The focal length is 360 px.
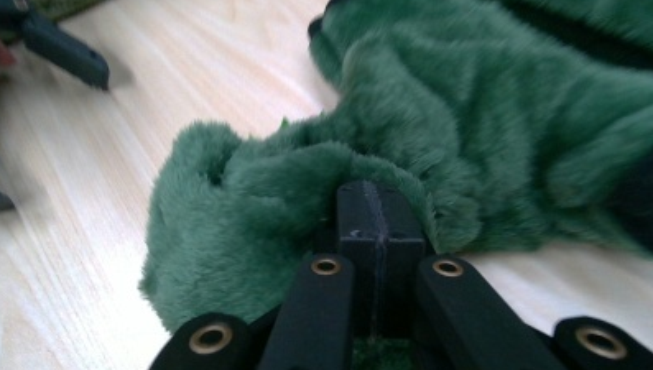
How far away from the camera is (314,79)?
0.631 ft

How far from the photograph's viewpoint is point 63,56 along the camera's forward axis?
18.9 centimetres

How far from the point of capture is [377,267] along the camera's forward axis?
0.246 ft

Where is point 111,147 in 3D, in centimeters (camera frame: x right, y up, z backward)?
(-11.2, 2.0, -18.5)

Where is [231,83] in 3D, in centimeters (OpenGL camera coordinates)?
(-5.3, 5.7, -19.9)

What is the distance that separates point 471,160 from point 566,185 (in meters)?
0.029

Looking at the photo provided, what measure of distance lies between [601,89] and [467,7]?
65 millimetres

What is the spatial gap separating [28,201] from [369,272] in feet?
0.598

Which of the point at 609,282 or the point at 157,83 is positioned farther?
the point at 157,83

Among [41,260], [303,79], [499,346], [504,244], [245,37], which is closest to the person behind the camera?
[499,346]

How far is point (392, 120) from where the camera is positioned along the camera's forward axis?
0.115 m

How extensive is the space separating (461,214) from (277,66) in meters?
0.136

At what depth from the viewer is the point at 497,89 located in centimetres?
11.8

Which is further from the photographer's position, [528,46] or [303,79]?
[303,79]

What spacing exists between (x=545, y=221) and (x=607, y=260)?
32mm

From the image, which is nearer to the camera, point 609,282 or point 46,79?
point 609,282

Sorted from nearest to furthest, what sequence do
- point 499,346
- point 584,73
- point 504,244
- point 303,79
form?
1. point 499,346
2. point 584,73
3. point 504,244
4. point 303,79

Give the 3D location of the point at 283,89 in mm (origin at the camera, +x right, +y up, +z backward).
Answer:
(-23, 51, -192)

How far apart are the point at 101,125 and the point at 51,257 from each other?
7.4 centimetres

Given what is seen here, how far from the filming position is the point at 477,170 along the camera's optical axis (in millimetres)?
117

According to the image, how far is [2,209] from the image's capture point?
0.171 m

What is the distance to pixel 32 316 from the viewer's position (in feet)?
0.472

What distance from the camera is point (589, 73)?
108 mm
